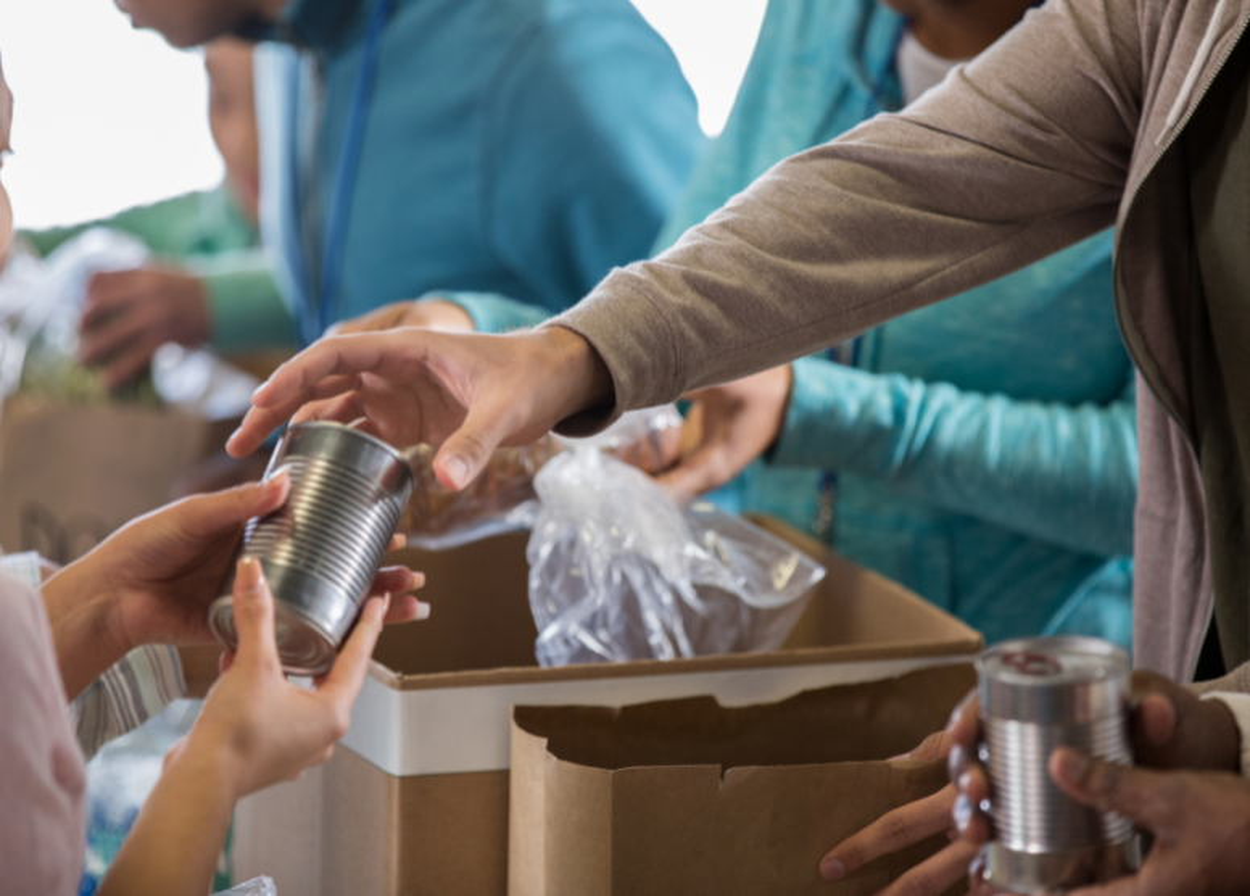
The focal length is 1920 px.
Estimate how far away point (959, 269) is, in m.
1.293
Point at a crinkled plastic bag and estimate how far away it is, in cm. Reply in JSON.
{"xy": [653, 571], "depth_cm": 139.3}
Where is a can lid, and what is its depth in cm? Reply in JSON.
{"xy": [1054, 680], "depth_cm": 87.8}
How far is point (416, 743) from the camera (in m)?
1.160
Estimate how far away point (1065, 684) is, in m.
0.878
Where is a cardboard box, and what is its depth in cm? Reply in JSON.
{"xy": [474, 688], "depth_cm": 117.1}
